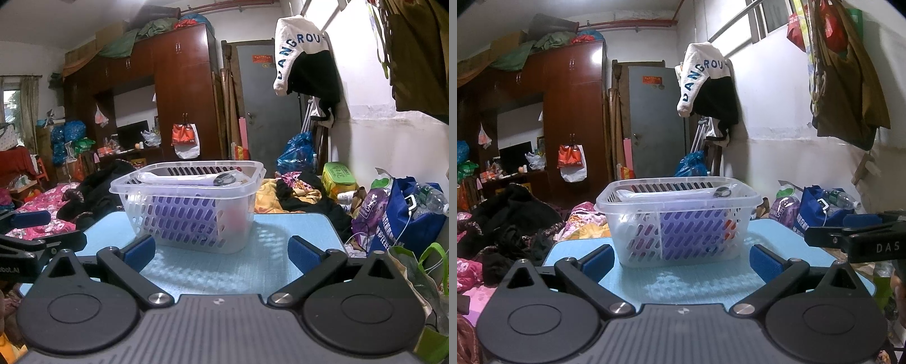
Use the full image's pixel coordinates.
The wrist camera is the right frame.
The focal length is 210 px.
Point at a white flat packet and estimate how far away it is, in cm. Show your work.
Location: (665, 193)
Endpoints: (617, 197), (732, 191)
Size in the image = √((732 - 617)² + (197 - 191)²) = 115 px
Physical size ≈ 21.3 cm
Depth = focal length · physical size / size in the image = 210 · 21.3 / 115 = 38.9 cm
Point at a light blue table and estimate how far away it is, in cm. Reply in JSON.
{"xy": [710, 282], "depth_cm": 31.3}
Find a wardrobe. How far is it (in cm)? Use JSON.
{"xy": [574, 117], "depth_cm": 204.3}
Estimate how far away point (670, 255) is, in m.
0.352
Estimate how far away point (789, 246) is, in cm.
41.0
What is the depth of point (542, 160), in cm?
213.9
